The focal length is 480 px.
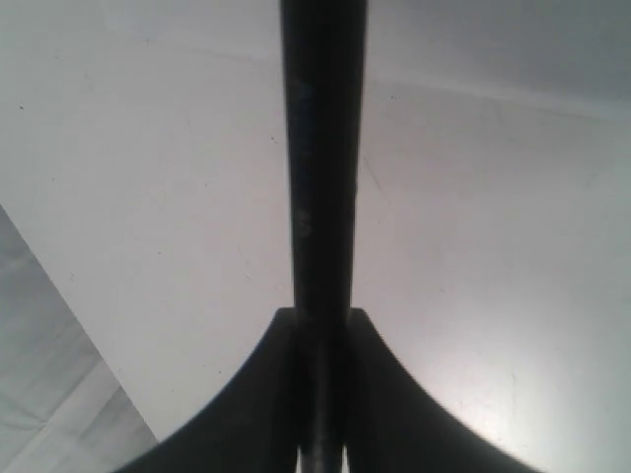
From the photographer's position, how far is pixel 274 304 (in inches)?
8.57

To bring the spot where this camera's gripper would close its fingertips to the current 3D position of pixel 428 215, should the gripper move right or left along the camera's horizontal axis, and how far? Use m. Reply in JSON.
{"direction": "right", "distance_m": 0.031}

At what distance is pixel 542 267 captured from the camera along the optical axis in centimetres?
13.2

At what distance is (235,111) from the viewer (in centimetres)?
15.5

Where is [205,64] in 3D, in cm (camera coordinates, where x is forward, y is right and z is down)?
(15.0, -3.3, -4.6)

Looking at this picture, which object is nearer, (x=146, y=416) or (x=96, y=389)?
(x=146, y=416)

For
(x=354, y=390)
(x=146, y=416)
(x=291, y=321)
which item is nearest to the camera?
(x=354, y=390)

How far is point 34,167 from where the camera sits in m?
0.253

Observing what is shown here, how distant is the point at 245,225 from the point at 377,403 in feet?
0.406

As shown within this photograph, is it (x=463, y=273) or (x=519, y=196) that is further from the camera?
(x=463, y=273)

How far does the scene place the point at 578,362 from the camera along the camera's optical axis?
5.78 inches

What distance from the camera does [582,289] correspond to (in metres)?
0.130

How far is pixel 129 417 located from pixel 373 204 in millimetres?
555

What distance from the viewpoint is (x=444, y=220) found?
0.458 ft

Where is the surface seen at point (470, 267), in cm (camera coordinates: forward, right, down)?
(14.5, 4.7, 1.6)

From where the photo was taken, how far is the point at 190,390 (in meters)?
0.358

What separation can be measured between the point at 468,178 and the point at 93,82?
0.141 meters

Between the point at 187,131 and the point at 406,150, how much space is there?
0.271 feet

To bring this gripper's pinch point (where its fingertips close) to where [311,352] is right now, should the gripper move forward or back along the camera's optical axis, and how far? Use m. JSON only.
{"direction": "back", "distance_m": 0.026}

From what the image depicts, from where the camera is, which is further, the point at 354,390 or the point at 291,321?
the point at 291,321

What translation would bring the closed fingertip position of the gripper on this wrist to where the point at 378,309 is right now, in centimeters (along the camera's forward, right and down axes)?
(6.2, 2.2, 0.4)

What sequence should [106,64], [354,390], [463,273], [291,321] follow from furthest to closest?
[106,64] → [463,273] → [291,321] → [354,390]

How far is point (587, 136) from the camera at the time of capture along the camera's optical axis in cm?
10.6

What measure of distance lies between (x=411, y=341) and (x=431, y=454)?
0.125 m

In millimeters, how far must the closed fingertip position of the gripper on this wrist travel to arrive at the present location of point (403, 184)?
51

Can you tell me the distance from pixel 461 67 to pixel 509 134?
0.064 ft

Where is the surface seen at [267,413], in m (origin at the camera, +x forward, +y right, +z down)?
(0.073, -0.007, 0.030)
